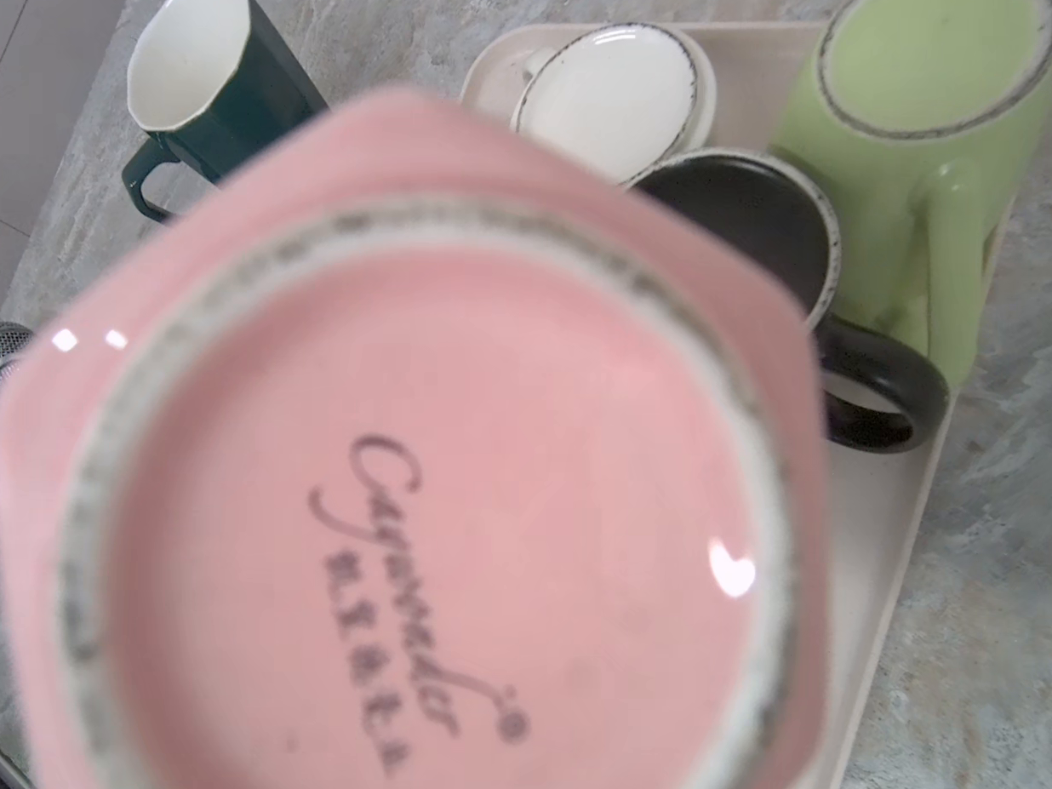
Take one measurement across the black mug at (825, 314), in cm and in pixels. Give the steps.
Actual size ≈ 11.4 cm
Edge pixels: (696, 150), (925, 440)
Apparent size = √((925 − 696)² + (440 − 150)²) = 370 px
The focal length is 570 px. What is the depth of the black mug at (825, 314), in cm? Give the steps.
Distance from the camera = focal length × actual size ÷ apparent size = 570 × 11.4 ÷ 370 = 17.6 cm
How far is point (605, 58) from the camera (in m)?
0.227
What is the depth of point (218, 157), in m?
0.303
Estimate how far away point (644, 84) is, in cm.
21.8
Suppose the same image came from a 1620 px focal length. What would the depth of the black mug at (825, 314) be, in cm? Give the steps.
Distance from the camera = focal length × actual size ÷ apparent size = 1620 × 11.4 ÷ 370 = 49.9 cm
